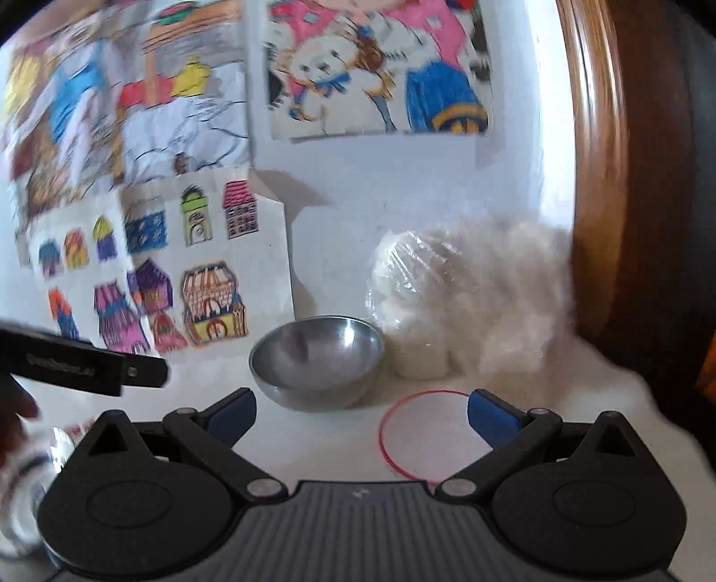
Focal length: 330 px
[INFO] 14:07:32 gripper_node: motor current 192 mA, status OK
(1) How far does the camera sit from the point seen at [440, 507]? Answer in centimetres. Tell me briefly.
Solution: Estimated at 5.0 cm.
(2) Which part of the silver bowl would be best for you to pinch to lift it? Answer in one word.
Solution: Rim
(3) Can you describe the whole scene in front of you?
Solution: I see a pale surface against a light wall covered with colourful drawings, including one sheet of little houses. On the surface are a shiny silver bowl, a red ring and a clear plastic bag with pale contents, and there is dark brown wood on the right. My black gripper is at the bottom of the view, and a dark object with a hand by it pokes in from the left.
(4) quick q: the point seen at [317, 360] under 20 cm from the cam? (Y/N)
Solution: N
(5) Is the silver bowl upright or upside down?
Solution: The bowl is upright, with its opening facing up.
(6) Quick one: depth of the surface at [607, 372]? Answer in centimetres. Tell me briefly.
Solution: Around 27.6 cm.
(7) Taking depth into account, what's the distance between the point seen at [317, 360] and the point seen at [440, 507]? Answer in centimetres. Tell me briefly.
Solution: 27.8 cm
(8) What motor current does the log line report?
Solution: 192 mA
